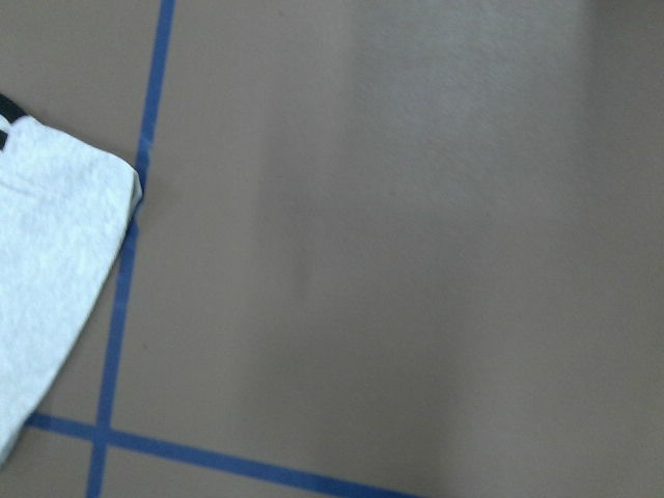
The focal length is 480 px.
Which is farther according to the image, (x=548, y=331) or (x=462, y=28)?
(x=462, y=28)

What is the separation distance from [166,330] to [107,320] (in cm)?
4.0

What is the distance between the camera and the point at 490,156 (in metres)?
0.28

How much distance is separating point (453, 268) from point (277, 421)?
135 millimetres

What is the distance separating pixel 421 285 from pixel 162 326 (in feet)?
0.52

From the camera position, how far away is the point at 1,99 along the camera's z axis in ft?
1.06

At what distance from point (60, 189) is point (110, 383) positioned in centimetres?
12.8

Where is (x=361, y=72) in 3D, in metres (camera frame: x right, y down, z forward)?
(0.017, -0.107, 0.292)

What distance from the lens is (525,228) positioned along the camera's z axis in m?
0.27

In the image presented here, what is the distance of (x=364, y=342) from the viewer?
0.28m

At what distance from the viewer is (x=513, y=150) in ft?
0.90

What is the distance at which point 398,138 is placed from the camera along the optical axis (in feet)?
0.93

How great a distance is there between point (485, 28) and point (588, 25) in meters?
0.06

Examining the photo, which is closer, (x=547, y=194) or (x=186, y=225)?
(x=547, y=194)

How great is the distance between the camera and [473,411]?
26.1 cm

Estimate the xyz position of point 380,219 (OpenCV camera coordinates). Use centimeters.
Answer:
(2.8, -1.6, 28.1)

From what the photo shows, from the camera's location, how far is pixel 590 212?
0.26 m

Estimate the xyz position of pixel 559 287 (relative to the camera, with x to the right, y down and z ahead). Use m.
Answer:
(0.124, 0.022, 0.262)

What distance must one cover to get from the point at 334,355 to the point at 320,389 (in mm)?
21

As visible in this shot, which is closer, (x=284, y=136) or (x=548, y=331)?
(x=548, y=331)

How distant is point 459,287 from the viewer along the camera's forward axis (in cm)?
27.0
